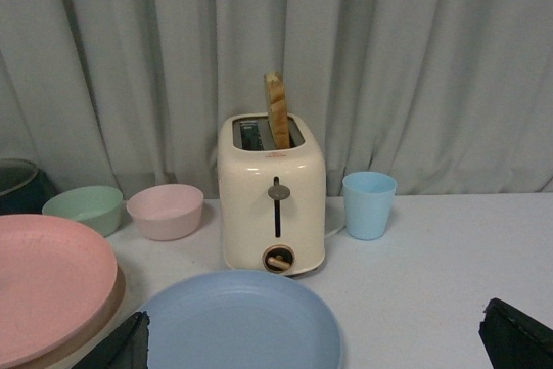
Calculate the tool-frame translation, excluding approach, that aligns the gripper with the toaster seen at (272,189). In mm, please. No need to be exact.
1 millimetre left / 124 millimetres down
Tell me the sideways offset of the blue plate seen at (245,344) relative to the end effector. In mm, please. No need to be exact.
29 millimetres left
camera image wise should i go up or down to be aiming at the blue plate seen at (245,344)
down
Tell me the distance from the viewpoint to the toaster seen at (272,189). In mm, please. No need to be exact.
around 451 millimetres
